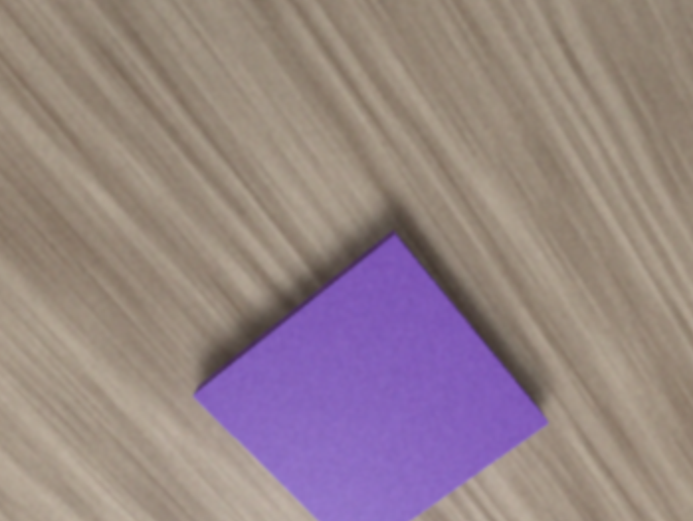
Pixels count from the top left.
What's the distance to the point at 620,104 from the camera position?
approx. 16.8 centimetres
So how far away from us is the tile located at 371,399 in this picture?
approx. 18.2 centimetres
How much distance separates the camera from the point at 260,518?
approx. 19.9 centimetres
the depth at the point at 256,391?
approx. 18.1 centimetres
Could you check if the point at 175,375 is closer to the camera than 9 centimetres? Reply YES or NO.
NO
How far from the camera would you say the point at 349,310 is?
approx. 17.5 centimetres
